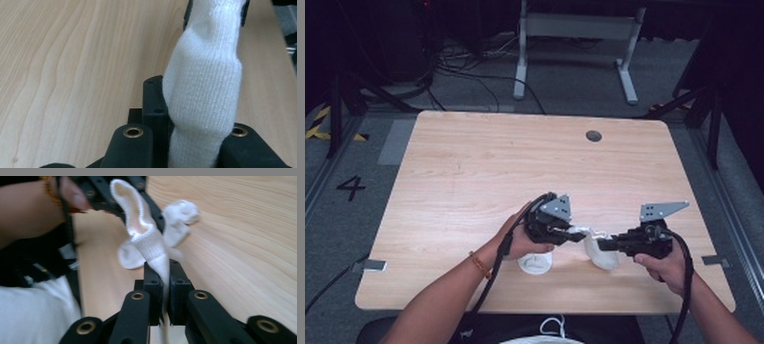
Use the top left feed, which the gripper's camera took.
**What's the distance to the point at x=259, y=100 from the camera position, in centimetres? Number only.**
21.0

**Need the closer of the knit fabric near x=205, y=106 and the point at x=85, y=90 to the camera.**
knit fabric near x=205, y=106

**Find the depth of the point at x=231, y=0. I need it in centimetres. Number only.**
8.1

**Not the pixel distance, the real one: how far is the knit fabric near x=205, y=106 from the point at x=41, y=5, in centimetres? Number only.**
27.6

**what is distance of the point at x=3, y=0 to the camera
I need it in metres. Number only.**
0.292

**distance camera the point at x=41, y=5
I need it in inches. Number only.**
11.4

